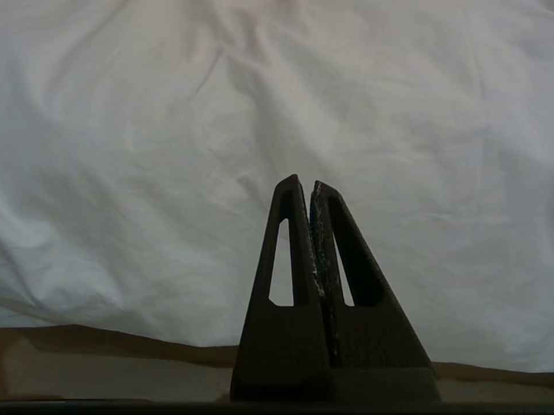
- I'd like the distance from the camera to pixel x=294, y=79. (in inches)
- 12.2 inches.
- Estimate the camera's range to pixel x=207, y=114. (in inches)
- 12.0 inches.
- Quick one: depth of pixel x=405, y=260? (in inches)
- 11.6 inches.
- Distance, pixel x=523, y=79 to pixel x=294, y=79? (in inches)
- 7.8 inches.
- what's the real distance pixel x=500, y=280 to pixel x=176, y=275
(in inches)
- 10.5 inches.
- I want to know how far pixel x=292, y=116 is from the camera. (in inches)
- 11.7 inches.
